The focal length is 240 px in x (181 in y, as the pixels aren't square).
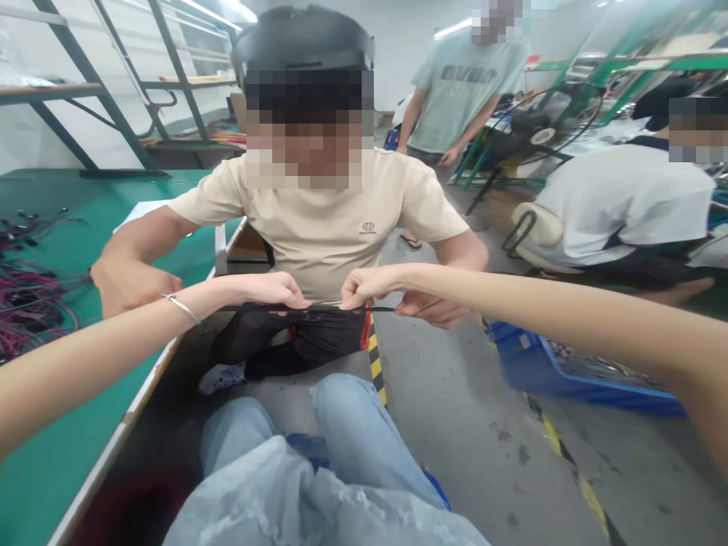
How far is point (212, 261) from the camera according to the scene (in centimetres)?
60.8

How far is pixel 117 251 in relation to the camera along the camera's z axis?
27.2 centimetres

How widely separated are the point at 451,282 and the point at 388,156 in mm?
428

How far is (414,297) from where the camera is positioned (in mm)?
338

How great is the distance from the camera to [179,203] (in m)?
0.442

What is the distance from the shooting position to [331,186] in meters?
0.509

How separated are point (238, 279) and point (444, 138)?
179.7 centimetres

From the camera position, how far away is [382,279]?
0.296m

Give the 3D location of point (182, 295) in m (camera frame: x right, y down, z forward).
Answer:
(-0.171, 0.028, 0.197)

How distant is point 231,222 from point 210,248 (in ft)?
0.438

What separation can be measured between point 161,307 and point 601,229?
4.974 ft

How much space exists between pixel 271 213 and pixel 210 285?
1.200ft

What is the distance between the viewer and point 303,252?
22.63 inches

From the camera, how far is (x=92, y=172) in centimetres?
88.7

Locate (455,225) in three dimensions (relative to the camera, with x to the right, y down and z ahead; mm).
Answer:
(201, -145, 581)

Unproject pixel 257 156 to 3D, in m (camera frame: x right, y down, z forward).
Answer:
(-0.209, -0.307, 0.428)

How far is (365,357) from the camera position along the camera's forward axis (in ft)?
4.146
